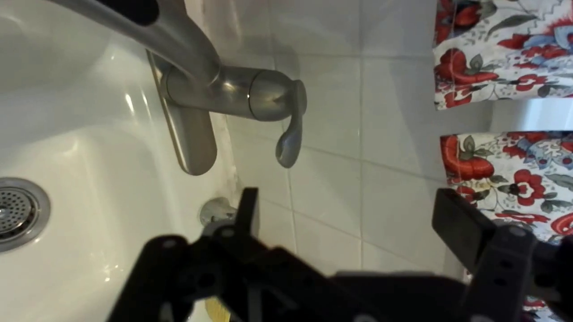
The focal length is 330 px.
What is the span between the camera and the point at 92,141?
52.1 cm

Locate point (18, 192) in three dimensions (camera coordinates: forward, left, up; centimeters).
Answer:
(49.2, 40.4, -4.5)

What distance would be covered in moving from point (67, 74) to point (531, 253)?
0.431m

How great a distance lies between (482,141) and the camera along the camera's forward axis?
197 mm

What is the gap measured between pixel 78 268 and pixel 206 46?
20.81 inches

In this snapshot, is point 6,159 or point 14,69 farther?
point 6,159

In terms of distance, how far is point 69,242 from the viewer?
559 mm

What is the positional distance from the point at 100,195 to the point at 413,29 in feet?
1.790

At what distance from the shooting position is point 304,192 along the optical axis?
44.5 cm

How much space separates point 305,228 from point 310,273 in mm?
394

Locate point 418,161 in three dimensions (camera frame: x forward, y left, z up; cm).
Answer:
(31.5, -12.5, 0.1)

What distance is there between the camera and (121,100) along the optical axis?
15.38 inches

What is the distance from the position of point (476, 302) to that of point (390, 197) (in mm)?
288

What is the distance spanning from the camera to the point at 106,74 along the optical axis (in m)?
0.376

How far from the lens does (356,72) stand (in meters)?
0.321

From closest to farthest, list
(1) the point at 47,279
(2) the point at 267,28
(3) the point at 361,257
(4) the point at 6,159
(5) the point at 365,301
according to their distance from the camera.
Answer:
(5) the point at 365,301 → (2) the point at 267,28 → (3) the point at 361,257 → (4) the point at 6,159 → (1) the point at 47,279

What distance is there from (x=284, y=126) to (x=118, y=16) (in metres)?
0.263

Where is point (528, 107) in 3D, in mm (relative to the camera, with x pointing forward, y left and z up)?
(204, -149, 34)

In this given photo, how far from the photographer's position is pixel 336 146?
375 millimetres

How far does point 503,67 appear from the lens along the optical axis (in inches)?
6.88

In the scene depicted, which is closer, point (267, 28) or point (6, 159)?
point (267, 28)

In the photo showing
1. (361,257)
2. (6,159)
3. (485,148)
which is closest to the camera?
(485,148)

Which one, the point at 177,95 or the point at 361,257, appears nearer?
the point at 177,95
